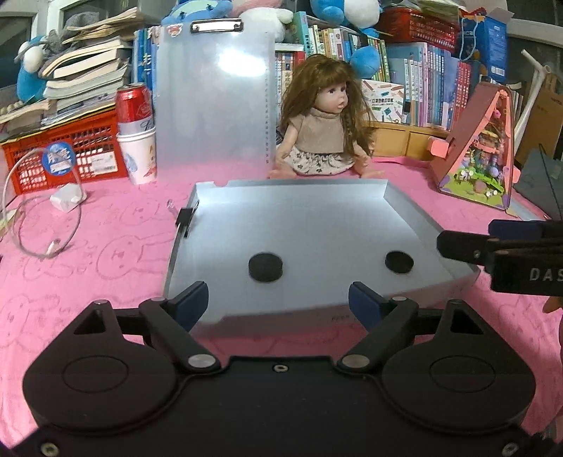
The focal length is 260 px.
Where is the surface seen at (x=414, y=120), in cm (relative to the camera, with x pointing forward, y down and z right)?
(56.6, -25.5, 33.8)

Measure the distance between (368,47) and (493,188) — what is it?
408mm

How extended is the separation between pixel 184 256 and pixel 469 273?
29.2 centimetres

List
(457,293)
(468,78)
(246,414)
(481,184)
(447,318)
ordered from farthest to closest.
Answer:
(468,78)
(481,184)
(457,293)
(447,318)
(246,414)

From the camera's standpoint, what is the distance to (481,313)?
0.682 ft

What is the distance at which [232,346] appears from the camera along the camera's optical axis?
18.8 centimetres

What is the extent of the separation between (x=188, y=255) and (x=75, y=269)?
0.494 feet

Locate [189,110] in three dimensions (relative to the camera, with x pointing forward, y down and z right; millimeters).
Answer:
(428, -203, -165)

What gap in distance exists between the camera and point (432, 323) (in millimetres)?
82

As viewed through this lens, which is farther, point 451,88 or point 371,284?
point 451,88

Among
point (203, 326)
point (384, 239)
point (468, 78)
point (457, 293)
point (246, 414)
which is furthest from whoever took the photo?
point (468, 78)

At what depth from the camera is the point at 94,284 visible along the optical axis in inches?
8.85

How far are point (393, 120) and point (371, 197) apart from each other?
0.280 metres

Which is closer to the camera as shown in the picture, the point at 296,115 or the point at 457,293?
the point at 457,293

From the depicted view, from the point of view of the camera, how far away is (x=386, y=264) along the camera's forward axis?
0.897 ft

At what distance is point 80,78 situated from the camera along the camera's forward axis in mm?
342

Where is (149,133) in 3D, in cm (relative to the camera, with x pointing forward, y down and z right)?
(40.6, -15.7, -23.2)

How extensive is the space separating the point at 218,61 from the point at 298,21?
0.207 m

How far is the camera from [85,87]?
1.155 feet

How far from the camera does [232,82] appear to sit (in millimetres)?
426

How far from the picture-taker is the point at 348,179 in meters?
0.393

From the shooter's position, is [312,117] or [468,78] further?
[468,78]
